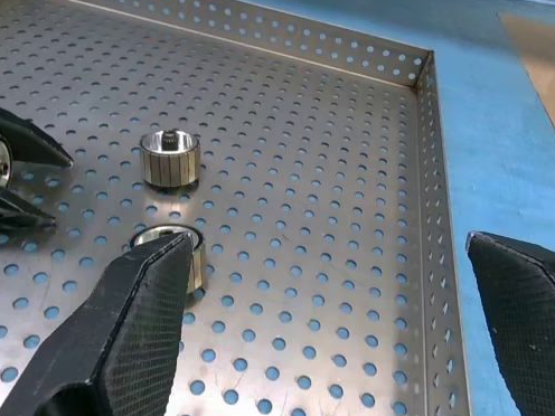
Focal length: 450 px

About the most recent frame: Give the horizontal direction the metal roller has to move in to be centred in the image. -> right
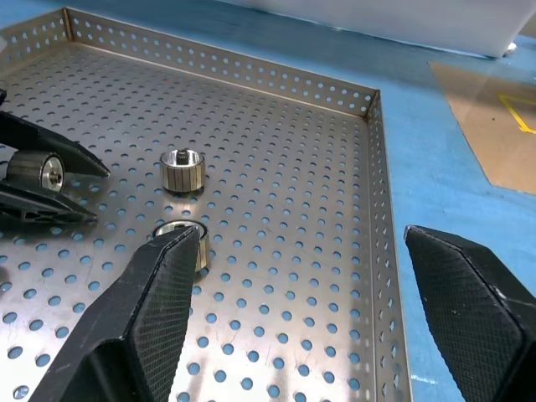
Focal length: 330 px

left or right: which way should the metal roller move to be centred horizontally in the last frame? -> right
